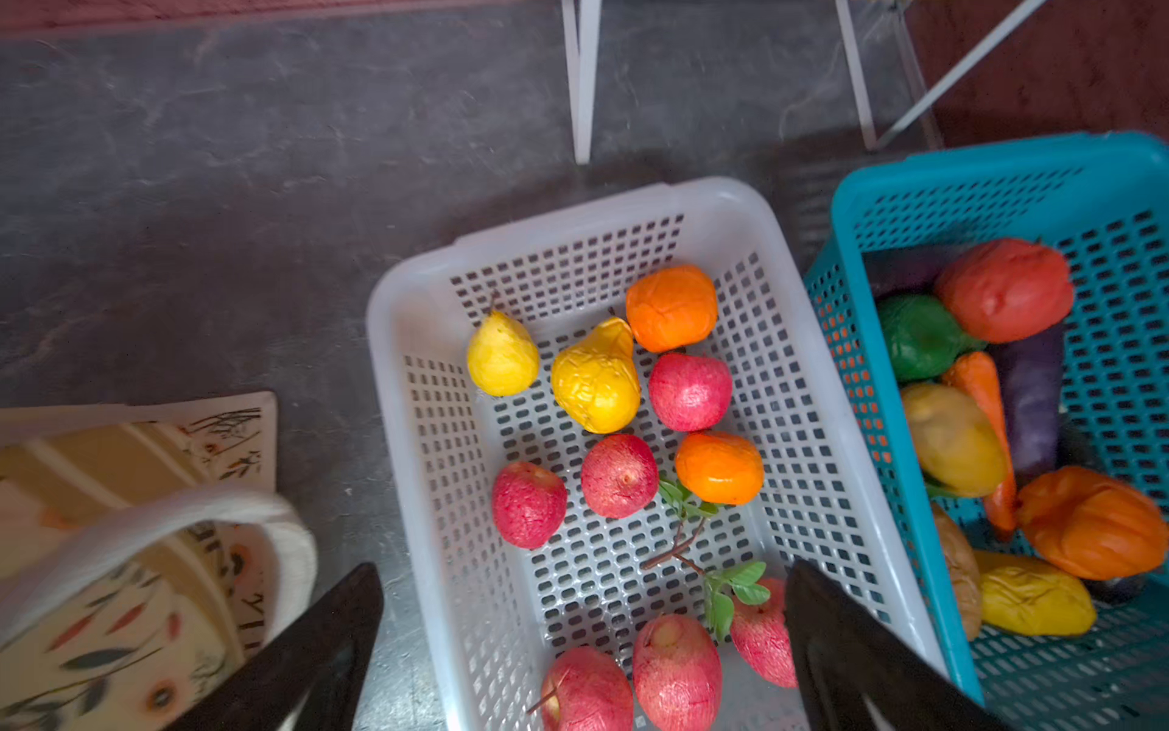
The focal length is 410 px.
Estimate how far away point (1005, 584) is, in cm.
29.0
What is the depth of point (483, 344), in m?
0.287
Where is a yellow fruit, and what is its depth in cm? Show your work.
Location: (594, 376)
Endpoints: (551, 384), (636, 371)
Apparent span = √((636 − 551)² + (384 − 371)²) = 86 px
Actual span ≈ 5.9 cm
Depth = focal length × actual span / apparent span = 410 × 5.9 / 86 = 28.1 cm
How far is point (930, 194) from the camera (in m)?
0.299
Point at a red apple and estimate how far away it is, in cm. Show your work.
Location: (618, 470)
Endpoints: (583, 489), (655, 462)
Apparent span = √((655 − 583)² + (489 − 462)²) = 77 px
Actual span ≈ 5.4 cm
Depth = focal length × actual span / apparent span = 410 × 5.4 / 77 = 28.8 cm
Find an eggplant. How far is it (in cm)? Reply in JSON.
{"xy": [1029, 361], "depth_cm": 32.6}
